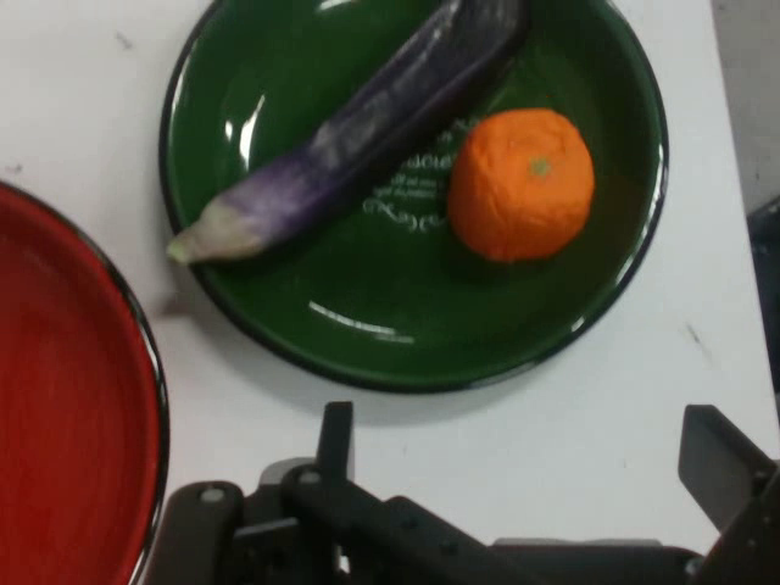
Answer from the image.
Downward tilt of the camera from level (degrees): 79°
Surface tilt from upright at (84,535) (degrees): 77°
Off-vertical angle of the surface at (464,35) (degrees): 86°
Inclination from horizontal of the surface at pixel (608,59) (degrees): 57°
